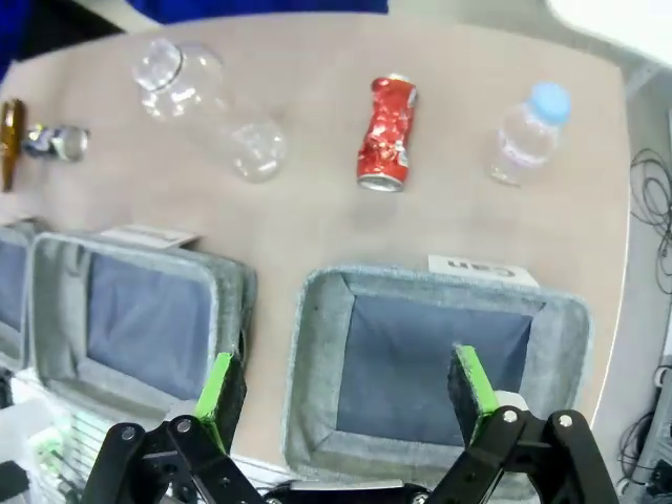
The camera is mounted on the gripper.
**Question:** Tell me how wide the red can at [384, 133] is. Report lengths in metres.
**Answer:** Probably around 0.05 metres.

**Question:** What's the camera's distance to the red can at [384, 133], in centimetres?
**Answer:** It's roughly 39 centimetres from the lens.

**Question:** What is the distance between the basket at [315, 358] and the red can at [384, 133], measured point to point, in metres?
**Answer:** ~0.25 metres

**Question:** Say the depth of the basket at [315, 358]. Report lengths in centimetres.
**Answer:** 41 centimetres from the camera.

